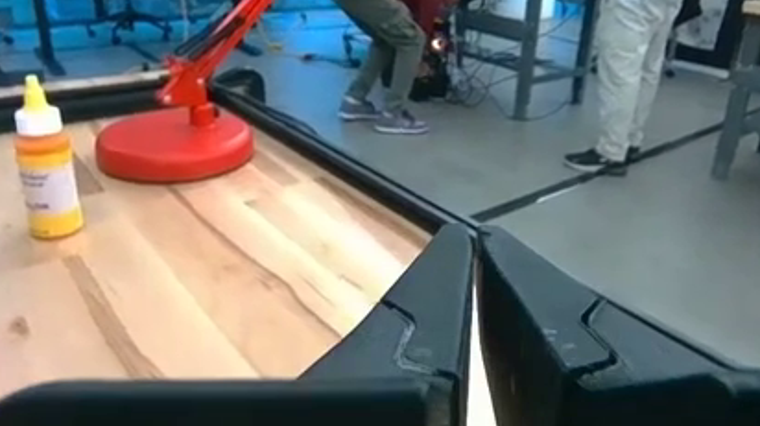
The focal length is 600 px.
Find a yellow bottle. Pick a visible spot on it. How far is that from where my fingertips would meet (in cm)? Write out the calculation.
Where the fingertips would meet: at (485, 263), depth: about 10.9 cm
Yellow bottle: at (43, 139), depth: about 42.3 cm
Ahead = object depth - fingertip depth = 42.3 - 10.9 = 31.4 cm
Right of the fingertips: about -28.3 cm
Down from the fingertips: about -3.4 cm
Straight-line distance = sqrt(ahead^2 + right^2 + down^2) = sqrt(31.4^2 + (-28.3)^2 + (-3.4)^2) = 42.4 cm
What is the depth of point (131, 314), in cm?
37.4
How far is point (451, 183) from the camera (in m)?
2.306
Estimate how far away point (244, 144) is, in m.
0.592
